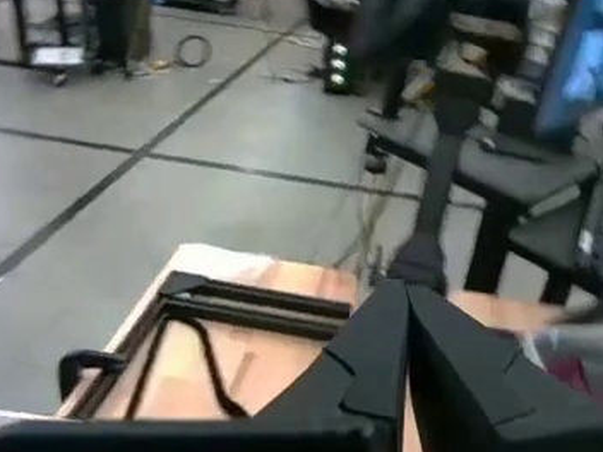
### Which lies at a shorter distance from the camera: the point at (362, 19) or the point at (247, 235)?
Looks like the point at (362, 19).

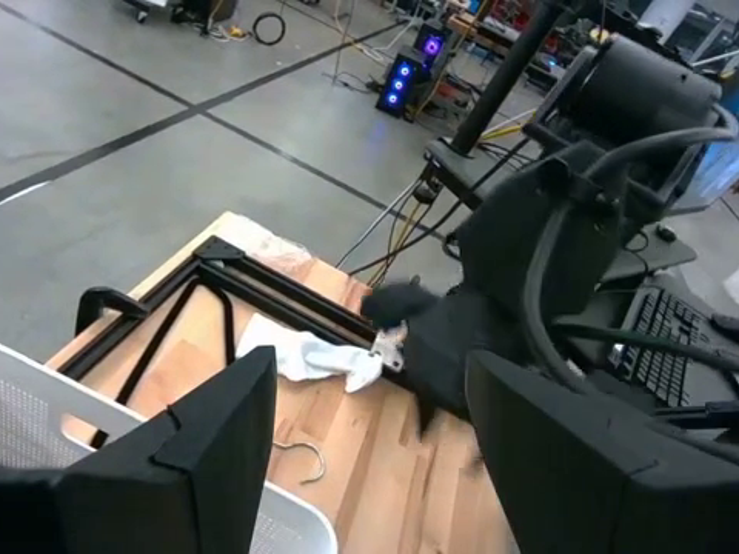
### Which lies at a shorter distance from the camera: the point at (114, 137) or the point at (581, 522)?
Looks like the point at (581, 522).

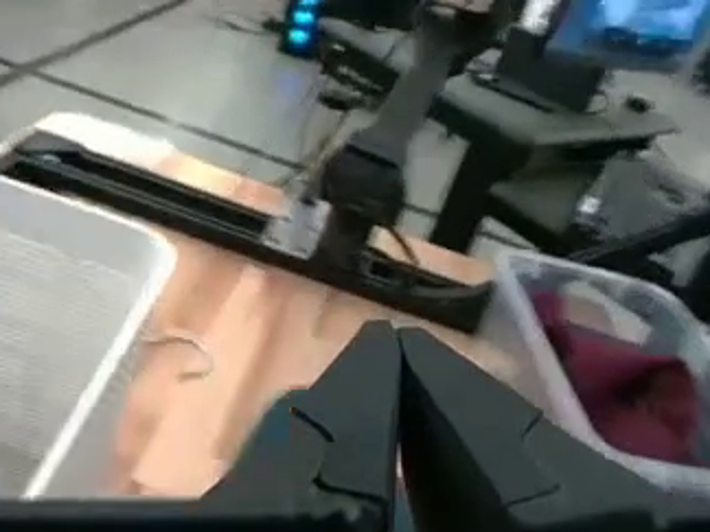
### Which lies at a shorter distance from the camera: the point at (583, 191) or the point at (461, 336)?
Looks like the point at (461, 336).

